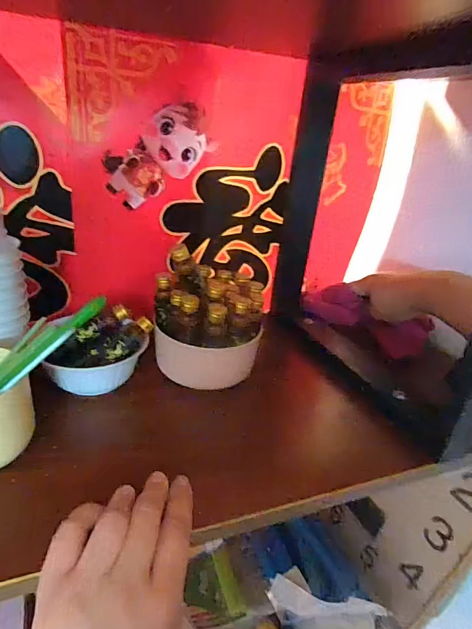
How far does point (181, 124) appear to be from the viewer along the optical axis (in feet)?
1.328

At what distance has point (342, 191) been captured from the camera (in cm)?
54.3

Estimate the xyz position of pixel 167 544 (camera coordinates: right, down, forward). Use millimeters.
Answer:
(-40, 135, 222)

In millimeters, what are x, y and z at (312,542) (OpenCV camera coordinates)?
(100, 301, 511)

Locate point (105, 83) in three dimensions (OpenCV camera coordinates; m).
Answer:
(-0.119, -0.207, 0.361)

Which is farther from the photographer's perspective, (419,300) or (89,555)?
(419,300)

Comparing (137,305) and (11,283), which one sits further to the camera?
(137,305)

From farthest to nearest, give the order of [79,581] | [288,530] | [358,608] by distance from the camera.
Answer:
[288,530] → [358,608] → [79,581]

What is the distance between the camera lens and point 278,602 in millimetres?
424

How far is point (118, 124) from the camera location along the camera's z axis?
37.9cm

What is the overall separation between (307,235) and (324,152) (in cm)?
9.6

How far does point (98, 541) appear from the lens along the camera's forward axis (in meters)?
0.206

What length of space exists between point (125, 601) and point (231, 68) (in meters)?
0.444

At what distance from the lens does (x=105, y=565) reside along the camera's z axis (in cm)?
19.8

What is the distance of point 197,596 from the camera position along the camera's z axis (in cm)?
46.1

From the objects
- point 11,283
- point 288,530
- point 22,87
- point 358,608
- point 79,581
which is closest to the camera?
point 79,581

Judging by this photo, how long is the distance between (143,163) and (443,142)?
1.142ft

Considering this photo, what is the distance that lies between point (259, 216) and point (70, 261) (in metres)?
0.233

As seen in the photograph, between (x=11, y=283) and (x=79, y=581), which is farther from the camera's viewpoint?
(x=11, y=283)

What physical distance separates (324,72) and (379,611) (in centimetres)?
59.9

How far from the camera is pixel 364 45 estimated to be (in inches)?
16.16

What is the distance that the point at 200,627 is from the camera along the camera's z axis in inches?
17.14

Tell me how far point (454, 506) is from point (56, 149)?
1.819ft
